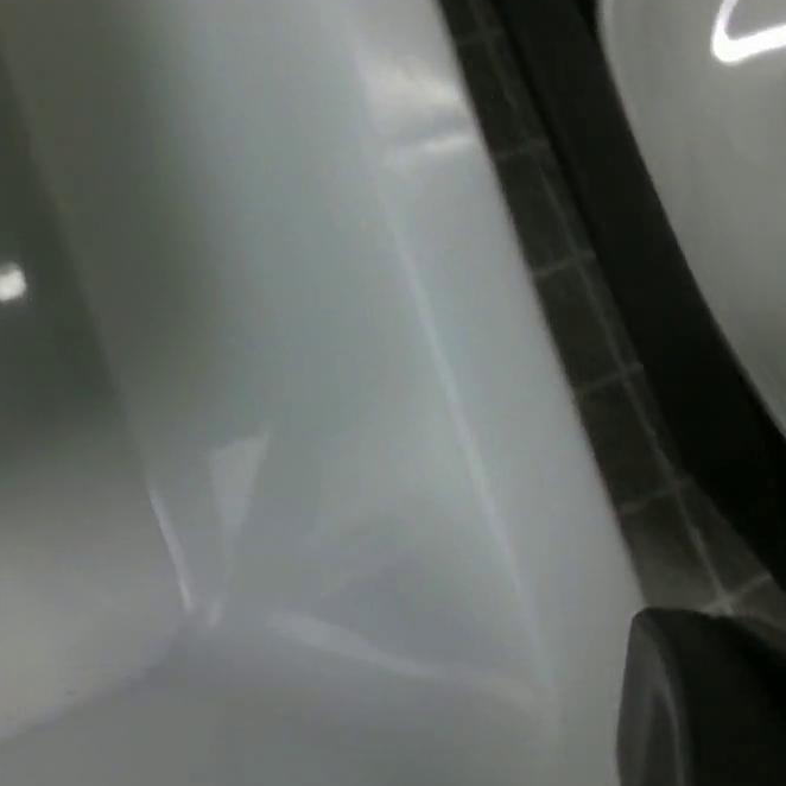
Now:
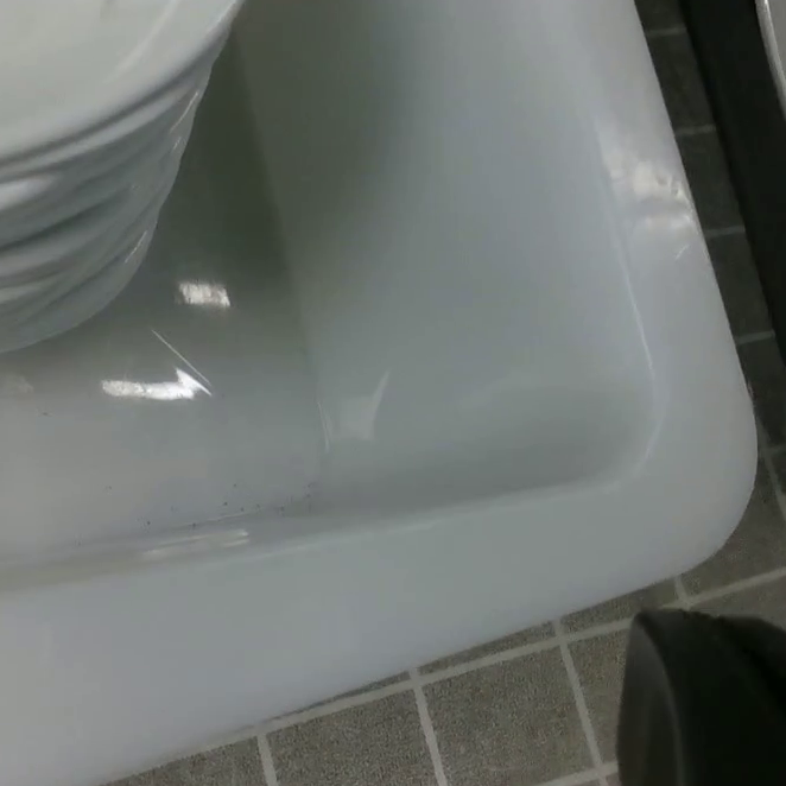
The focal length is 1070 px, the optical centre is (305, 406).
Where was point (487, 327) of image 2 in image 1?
[330, 524]
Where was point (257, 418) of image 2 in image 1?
[93, 583]
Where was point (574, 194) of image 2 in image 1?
[403, 414]
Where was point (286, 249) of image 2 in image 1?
[97, 372]
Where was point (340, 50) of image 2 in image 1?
[109, 158]
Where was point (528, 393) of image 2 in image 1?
[389, 620]
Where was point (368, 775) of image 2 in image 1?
out of view
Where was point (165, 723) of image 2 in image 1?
out of view
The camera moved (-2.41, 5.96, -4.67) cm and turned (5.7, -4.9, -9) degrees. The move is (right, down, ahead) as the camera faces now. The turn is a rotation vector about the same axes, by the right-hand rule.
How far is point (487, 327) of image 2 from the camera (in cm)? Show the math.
Match in image 1: (330, 524)
Lens distortion: small
With the camera's turn undone = (330, 524) rotated by (-5.7, 4.9, 9) degrees = (395, 644)
Shift in y = 644 - 327 = 317 px
Pixels from centre = 644 - 406 = 238 px
Depth = (focal length × move down - pixels from centre × move ahead) / shift = (1070 × 5.96 - 238 × (-4.67)) / 317 = (6377.2 - (-1111.46)) / 317 = 7488.66 / 317 = 23.6 cm
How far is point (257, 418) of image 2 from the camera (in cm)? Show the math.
Match in image 1: (93, 583)
Lens distortion: small
With the camera's turn undone = (93, 583) rotated by (-5.7, 4.9, 9) degrees = (150, 662)
Shift in y = 662 - 418 = 244 px
Pixels from centre = 662 - 406 = 256 px
Depth = (focal length × move down - pixels from centre × move ahead) / shift = (1070 × 5.96 - 256 × (-4.67)) / 244 = (6377.2 - (-1195.52)) / 244 = 7572.72 / 244 = 31.0 cm
